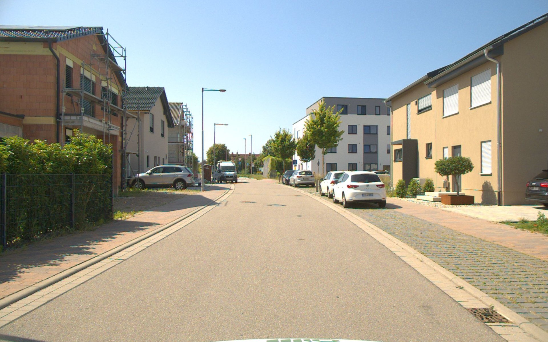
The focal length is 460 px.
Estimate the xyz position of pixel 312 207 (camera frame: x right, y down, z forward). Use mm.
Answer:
(1427, 1563, 19375)

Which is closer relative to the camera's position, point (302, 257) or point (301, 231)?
point (302, 257)

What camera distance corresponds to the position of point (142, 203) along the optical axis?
19874 mm

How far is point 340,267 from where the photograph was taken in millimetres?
7504

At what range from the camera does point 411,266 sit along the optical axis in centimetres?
768

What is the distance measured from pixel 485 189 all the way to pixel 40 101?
18.4m

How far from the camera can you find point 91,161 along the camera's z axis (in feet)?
37.7

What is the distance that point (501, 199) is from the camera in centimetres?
1835

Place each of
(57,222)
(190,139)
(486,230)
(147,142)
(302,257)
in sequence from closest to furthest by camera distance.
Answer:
(302,257) → (57,222) → (486,230) → (147,142) → (190,139)

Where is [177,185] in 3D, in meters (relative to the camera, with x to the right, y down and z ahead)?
(-6.68, 1.10, 30.60)

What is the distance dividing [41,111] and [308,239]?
12.6 metres

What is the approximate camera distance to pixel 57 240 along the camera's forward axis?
8.98 m

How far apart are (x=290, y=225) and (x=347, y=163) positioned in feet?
196

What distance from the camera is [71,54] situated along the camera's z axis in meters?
19.5

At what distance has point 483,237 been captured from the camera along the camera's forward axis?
10.5m

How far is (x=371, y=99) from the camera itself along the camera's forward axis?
238 feet

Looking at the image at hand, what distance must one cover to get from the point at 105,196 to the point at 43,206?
3.04 m

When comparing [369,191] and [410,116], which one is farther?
[410,116]

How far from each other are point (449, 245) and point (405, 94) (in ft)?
73.6

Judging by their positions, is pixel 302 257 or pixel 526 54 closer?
pixel 302 257

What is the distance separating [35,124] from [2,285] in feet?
43.5

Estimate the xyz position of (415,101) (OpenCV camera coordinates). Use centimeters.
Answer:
(842, -393, 2843)

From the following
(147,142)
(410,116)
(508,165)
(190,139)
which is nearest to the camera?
(508,165)
